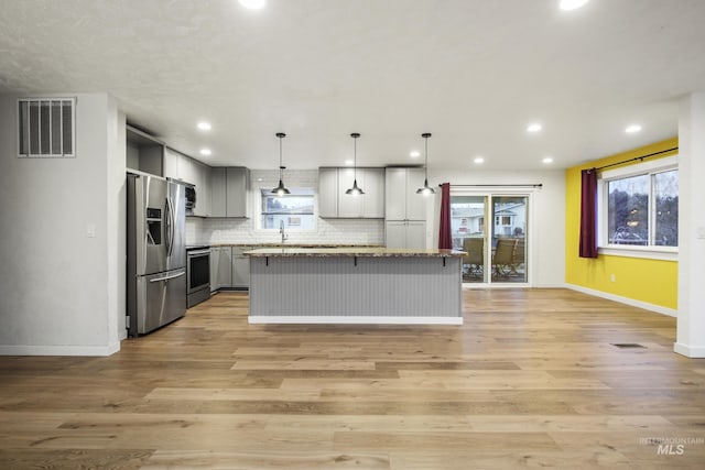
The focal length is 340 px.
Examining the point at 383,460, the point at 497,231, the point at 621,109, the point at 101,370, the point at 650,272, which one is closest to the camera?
the point at 383,460

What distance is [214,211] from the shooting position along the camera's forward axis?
648cm

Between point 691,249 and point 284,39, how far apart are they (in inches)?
153

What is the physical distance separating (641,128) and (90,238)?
6.10 metres

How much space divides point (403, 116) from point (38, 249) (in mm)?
3742

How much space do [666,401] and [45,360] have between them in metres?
4.88

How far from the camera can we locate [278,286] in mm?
4191

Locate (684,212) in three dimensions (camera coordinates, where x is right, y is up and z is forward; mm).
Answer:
(3053, 203, 3086)

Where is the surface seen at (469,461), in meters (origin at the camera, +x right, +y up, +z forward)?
(0.58, -1.12, 1.66)

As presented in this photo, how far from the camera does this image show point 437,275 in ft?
13.5

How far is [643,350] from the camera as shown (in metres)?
3.23

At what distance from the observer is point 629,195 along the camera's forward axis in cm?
545

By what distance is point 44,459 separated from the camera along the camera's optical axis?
66.3 inches

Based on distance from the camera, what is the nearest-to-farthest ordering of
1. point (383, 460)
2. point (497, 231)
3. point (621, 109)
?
point (383, 460), point (621, 109), point (497, 231)

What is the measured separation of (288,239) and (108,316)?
12.7 ft

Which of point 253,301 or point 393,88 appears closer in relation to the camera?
point 393,88

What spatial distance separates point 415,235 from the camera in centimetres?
620

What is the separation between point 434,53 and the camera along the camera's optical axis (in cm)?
233

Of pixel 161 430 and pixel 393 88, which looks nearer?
pixel 161 430

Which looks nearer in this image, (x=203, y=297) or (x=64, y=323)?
(x=64, y=323)

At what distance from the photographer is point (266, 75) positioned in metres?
2.69

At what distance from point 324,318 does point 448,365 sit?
1770 millimetres

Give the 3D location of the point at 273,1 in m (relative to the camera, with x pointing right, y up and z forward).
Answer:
(-0.43, 1.28, 1.83)
